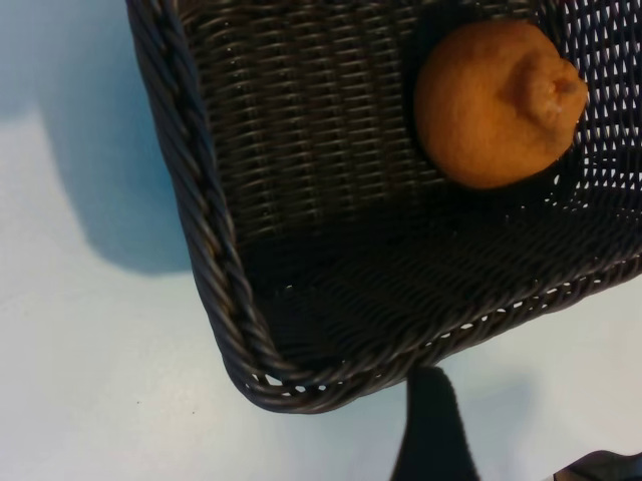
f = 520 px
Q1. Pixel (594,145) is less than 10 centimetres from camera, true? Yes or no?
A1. no

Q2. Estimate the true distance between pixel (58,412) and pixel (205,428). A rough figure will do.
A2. about 4 centimetres

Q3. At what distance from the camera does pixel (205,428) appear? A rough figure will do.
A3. about 15 centimetres

